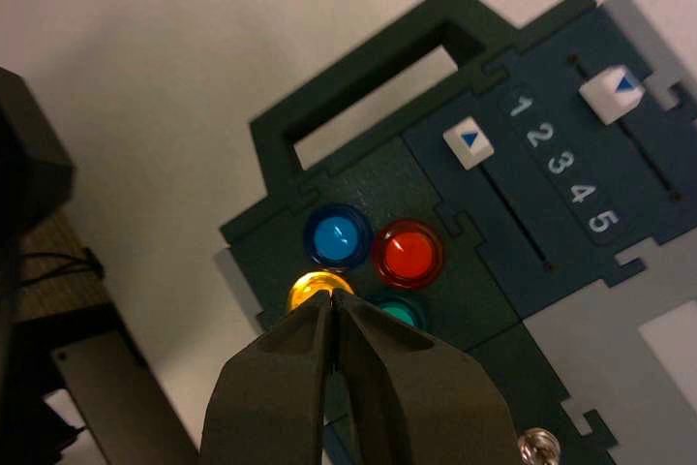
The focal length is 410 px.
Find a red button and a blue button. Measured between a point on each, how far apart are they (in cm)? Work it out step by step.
Red button: at (409, 252), depth: about 18.0 cm
Blue button: at (335, 234), depth: about 18.7 cm
Gap in the image plane: about 3.3 cm
Depth gap = 18.7 - 18.0 = 0.7 cm
Straight-line distance = sqrt(gap in the image plane^2 + depth gap^2) = sqrt(3.3^2 + 0.7^2) = 3.4 cm
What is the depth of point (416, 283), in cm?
18.4
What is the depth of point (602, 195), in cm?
17.2
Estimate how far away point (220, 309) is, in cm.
29.8
